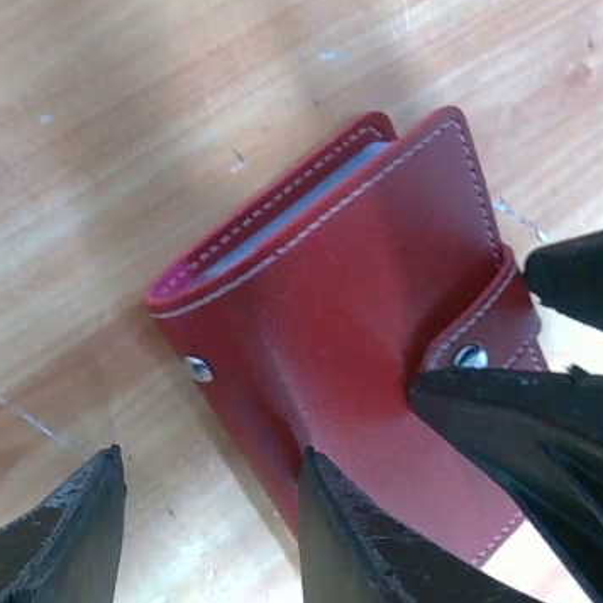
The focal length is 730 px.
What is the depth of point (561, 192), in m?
0.199
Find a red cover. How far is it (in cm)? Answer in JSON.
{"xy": [375, 288], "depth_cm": 15.1}
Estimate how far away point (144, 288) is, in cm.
14.9
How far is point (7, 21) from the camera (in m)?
0.128
